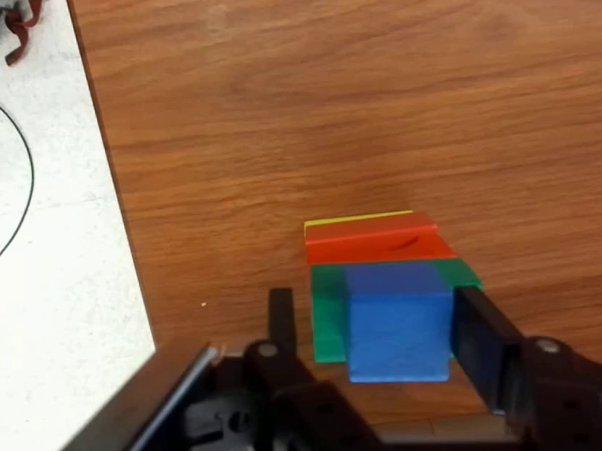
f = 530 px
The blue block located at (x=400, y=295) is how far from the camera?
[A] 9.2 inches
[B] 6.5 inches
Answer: [B] 6.5 inches
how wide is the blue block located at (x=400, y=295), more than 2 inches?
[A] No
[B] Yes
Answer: [A] No
